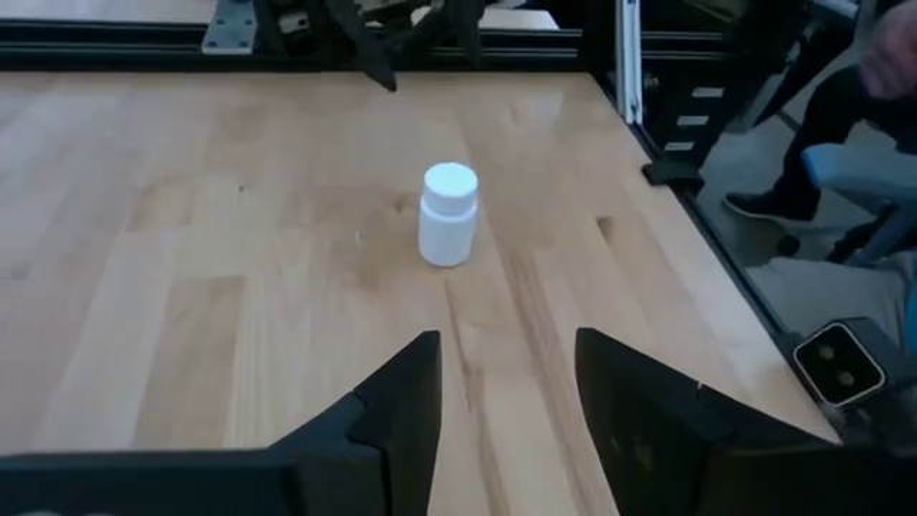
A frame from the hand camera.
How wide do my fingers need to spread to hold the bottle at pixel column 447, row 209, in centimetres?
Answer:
3.8
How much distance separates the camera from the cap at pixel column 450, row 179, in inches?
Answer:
12.3
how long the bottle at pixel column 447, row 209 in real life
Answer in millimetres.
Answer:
76
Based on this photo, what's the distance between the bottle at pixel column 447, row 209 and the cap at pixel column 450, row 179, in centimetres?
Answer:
2.1
